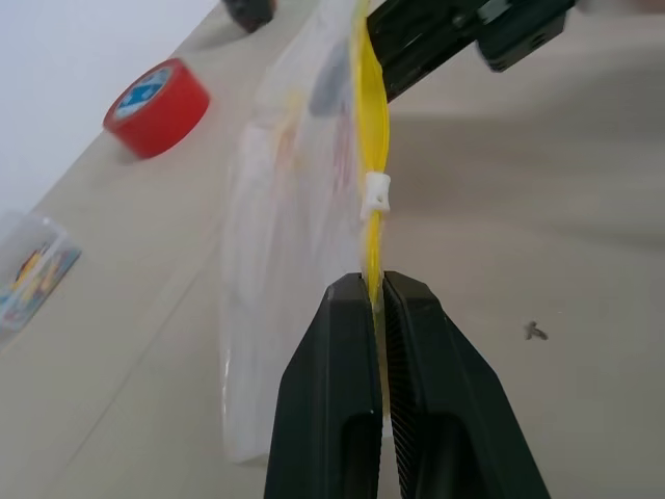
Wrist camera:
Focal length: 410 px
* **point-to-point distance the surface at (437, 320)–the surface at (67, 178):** 59.1cm
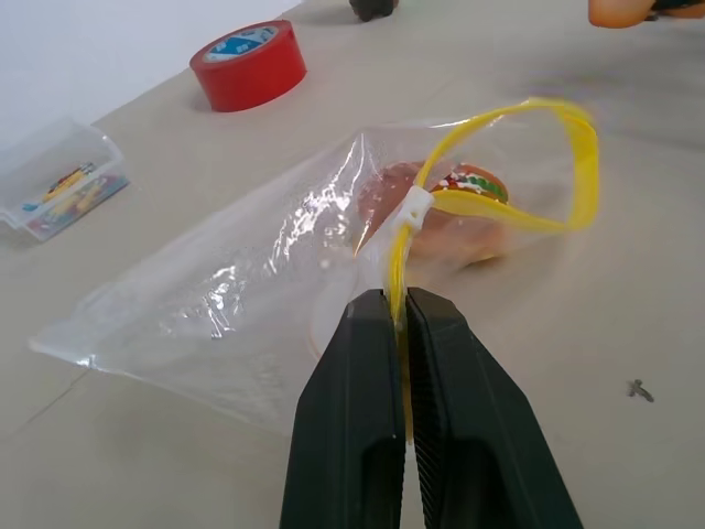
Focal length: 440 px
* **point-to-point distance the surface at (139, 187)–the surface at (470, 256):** 29.1cm
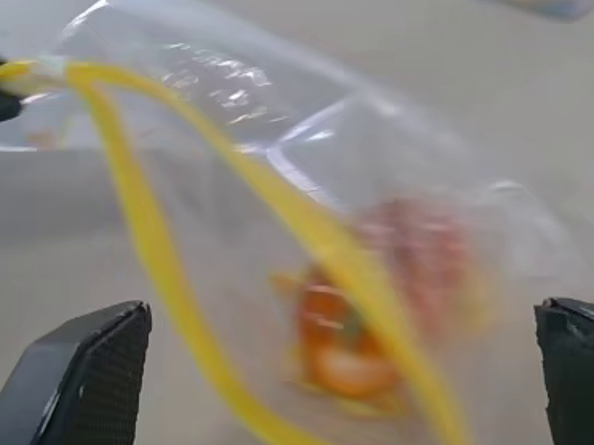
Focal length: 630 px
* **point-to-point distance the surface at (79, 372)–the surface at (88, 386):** 0.2cm
